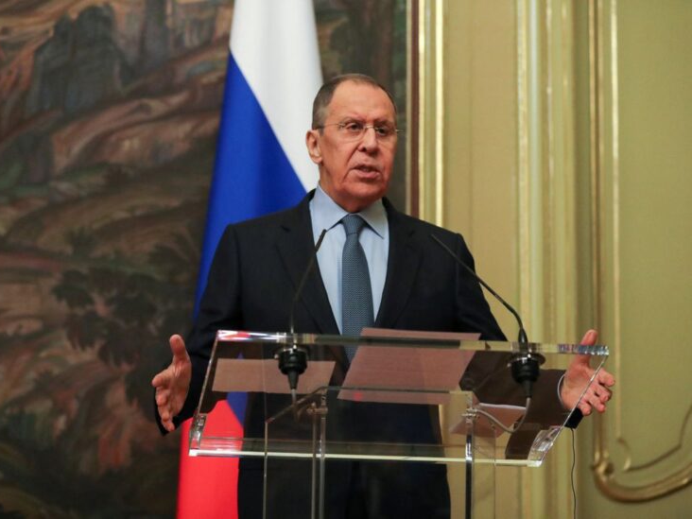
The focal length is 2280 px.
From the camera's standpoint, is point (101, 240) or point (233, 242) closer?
point (233, 242)

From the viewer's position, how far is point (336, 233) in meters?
6.61

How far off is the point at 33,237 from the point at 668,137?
2993 millimetres

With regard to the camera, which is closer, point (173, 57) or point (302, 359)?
point (302, 359)

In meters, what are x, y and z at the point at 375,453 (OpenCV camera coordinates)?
(0.06, 0.36, 4.28)

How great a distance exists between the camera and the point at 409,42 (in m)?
9.57

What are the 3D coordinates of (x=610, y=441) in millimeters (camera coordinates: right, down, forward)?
(1115, 770, 9622)

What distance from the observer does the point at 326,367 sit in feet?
14.2

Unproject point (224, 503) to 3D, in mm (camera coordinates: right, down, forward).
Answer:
(-424, 851, 7958)

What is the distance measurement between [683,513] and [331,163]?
135 inches

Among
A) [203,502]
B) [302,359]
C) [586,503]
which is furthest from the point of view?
[586,503]

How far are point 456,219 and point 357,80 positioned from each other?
8.92 ft

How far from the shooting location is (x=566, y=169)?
967 cm

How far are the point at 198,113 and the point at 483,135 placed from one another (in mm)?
1343

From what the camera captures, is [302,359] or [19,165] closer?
[302,359]

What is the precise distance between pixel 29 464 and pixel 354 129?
7.49ft

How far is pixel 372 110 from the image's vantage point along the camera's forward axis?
680 centimetres

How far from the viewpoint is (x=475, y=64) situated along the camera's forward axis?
9772 mm

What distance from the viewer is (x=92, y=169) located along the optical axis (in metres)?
8.79

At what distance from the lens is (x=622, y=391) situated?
9669 mm

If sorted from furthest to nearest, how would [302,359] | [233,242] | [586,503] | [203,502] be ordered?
[586,503] → [203,502] → [233,242] → [302,359]

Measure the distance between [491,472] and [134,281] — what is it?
4.53 metres

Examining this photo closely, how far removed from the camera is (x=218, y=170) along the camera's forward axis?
856 cm
